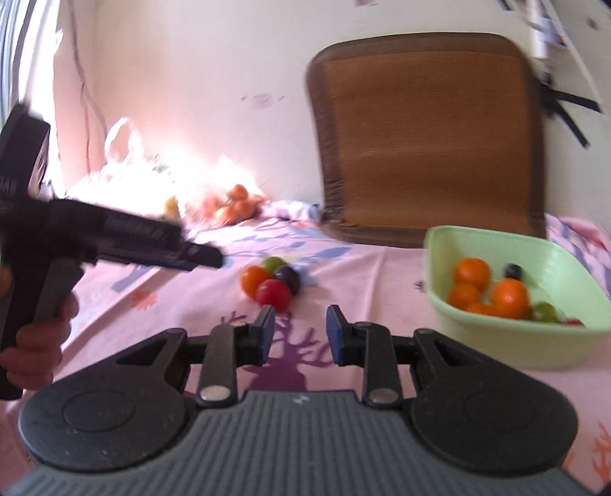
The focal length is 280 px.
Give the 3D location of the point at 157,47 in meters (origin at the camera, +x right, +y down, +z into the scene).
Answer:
(-0.331, -0.460, 0.482)

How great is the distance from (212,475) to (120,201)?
1.848ft

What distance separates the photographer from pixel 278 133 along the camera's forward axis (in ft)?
1.595

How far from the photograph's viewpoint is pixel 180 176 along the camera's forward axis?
48.2cm

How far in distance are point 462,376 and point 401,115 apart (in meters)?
0.416

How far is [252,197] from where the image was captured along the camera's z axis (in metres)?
0.540

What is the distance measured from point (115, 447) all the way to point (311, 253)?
333 mm

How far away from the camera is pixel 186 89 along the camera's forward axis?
19.94 inches

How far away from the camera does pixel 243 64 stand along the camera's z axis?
1.470 ft

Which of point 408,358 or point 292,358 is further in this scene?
point 292,358

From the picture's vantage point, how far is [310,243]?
396 mm

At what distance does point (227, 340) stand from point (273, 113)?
0.473 m

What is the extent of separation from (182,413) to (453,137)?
1.484ft

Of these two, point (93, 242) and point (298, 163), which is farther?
point (298, 163)

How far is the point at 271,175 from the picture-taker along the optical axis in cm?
52.7

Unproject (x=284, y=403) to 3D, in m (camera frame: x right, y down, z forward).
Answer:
(-0.003, 0.033, 0.053)

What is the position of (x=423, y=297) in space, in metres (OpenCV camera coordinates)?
(0.119, 0.050, 0.253)

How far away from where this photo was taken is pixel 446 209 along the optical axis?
40.6cm

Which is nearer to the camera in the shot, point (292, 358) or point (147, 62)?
point (292, 358)

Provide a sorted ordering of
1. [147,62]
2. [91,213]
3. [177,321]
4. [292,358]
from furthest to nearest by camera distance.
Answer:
[147,62] > [177,321] > [292,358] > [91,213]

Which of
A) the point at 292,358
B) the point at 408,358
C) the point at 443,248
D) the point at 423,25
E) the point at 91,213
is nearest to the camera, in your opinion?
the point at 408,358

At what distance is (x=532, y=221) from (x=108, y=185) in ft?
2.519

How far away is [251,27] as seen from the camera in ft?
1.343
